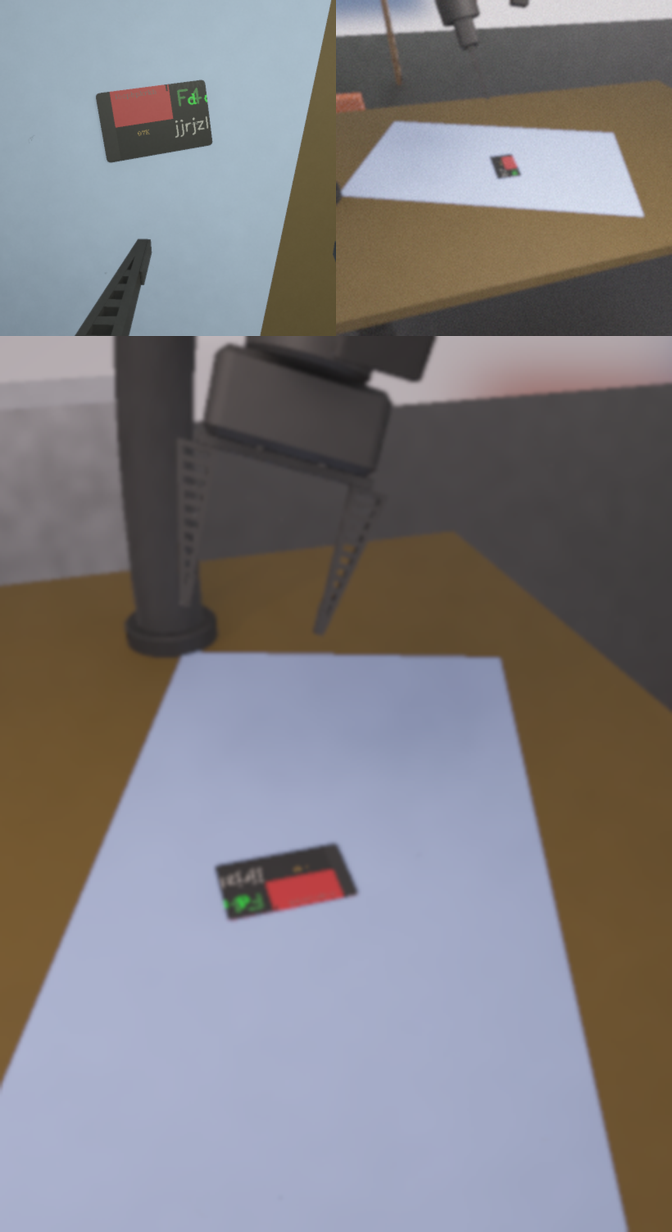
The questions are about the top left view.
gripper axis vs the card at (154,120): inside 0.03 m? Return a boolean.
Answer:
false
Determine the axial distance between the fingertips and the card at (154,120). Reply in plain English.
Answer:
Moving straight along its axis, the tool tip reaches the level of the card at (154,120) after 16.2 cm.
